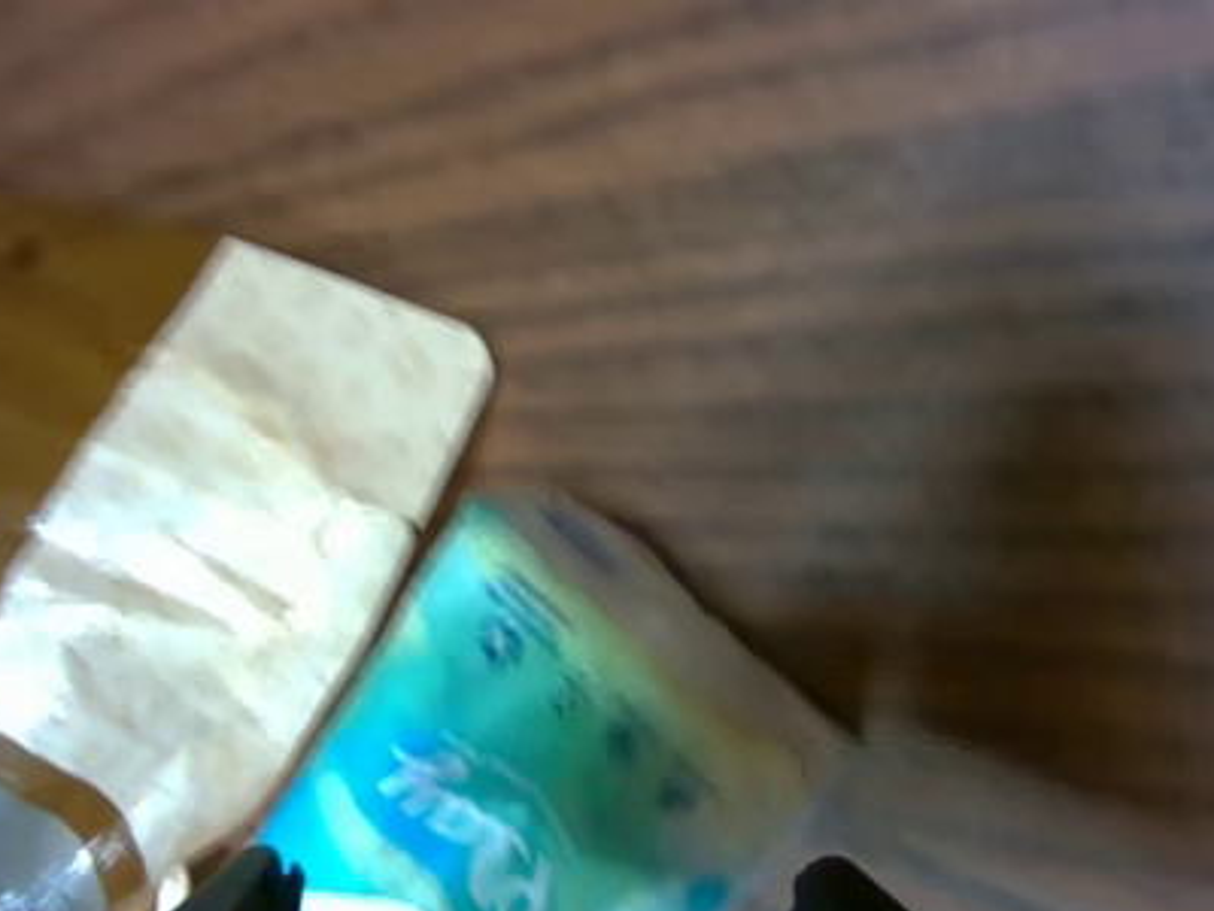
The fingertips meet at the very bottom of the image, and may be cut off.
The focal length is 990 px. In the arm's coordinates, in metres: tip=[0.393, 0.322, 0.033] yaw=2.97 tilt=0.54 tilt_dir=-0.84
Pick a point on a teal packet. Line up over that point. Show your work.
Teal packet: at (544, 800)
Going straight down, the gripper lands at: (619, 856)
Offset right in the picture ≈ -0.008 m
Offset up in the picture ≈ 0.006 m
Picture right, in the arm's axes = (cos(yaw), sin(yaw)) = (cos(2.97), sin(2.97)) = (-0.985, 0.171)
Picture up, in the arm's axes = (-sin(yaw), cos(yaw)) = (-0.171, -0.985)
Move = offset right × picture right + offset up × picture up = -0.008 × (-0.985, 0.171) + 0.006 × (-0.171, -0.985) = (0.007, -0.007) m
New position = tip + move = (0.393, 0.322) + (0.007, -0.007) = (0.400, 0.315) m
Length of the move = √(0.007² + (-0.007)²) = 0.010 m
Already lined up (within 0.02 m)? 0.010 < 0.02, so yes
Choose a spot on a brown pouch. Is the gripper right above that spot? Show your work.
Brown pouch: at (101, 429)
Going straight down, the gripper lands at: (619, 856)
Offset right in the picture ≈ -0.074 m
Offset up in the picture ≈ 0.045 m
Picture right, in the arm's axes = (cos(yaw), sin(yaw)) = (cos(2.97), sin(2.97)) = (-0.985, 0.171)
Picture up, in the arm's axes = (-sin(yaw), cos(yaw)) = (-0.171, -0.985)
Move = offset right × picture right + offset up × picture up = -0.074 × (-0.985, 0.171) + 0.045 × (-0.171, -0.985) = (0.065, -0.057) m
New position = tip + move = (0.393, 0.322) + (0.065, -0.057) = (0.458, 0.265) m
Length of the move = √(0.065² + (-0.057)²) = 0.086 m
Lined up (within 0.02 m)? 0.086 ≥ 0.02, so no
